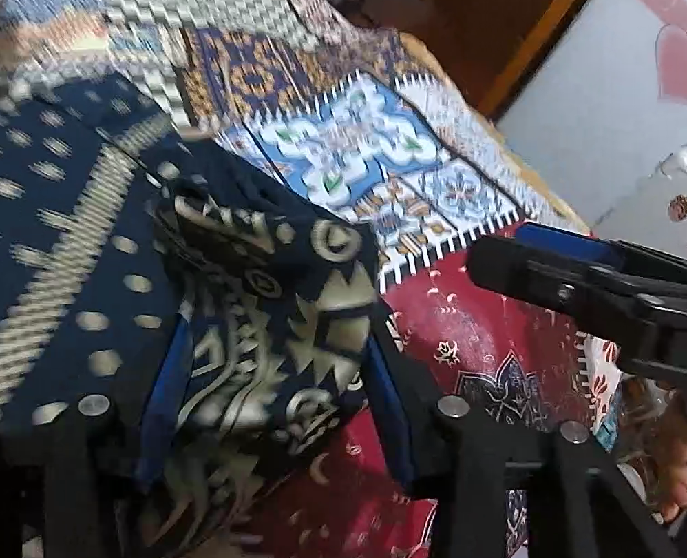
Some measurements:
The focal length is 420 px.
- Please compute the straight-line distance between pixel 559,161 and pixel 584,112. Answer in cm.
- 16.3 centimetres
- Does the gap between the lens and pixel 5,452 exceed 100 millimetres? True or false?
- False
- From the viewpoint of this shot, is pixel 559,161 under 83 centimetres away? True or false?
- False
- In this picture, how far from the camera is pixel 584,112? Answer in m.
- 0.966 metres
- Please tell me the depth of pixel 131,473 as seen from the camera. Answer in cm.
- 6.3 centimetres
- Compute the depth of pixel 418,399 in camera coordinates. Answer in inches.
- 3.5 inches
